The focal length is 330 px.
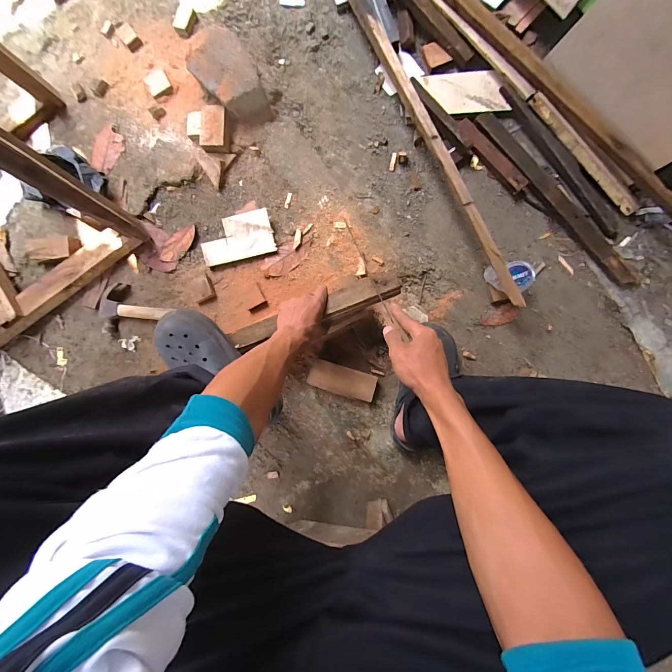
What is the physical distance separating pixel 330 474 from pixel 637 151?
94.9cm

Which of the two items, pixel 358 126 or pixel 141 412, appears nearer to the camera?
pixel 141 412

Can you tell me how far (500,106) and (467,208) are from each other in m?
0.274

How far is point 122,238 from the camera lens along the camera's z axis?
79.3 centimetres

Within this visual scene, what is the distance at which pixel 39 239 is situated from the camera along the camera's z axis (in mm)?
840

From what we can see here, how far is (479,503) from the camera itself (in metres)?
0.296

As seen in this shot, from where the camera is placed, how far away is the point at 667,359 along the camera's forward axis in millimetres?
691

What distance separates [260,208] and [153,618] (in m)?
0.755

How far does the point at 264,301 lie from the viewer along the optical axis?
774 millimetres

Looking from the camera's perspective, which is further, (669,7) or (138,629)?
(669,7)

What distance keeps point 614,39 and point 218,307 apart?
0.963 metres

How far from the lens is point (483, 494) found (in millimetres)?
299

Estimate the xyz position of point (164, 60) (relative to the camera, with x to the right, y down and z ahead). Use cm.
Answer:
(-44.6, -71.8, 84.9)

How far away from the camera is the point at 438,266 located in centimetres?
75.5

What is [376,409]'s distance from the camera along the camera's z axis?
749mm

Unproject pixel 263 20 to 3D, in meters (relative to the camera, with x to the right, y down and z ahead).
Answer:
(-0.187, -0.814, 0.843)

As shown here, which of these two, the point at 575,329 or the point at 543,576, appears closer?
the point at 543,576

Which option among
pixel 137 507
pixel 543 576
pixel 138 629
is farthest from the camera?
pixel 543 576

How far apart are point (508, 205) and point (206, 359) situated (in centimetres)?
72.6

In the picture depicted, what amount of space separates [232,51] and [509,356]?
0.934 metres

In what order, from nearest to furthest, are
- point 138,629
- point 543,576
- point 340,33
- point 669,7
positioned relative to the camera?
1. point 138,629
2. point 543,576
3. point 669,7
4. point 340,33

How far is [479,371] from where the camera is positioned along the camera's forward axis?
72.8 cm

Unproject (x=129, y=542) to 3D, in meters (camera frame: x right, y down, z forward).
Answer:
(-0.121, 0.121, 0.192)
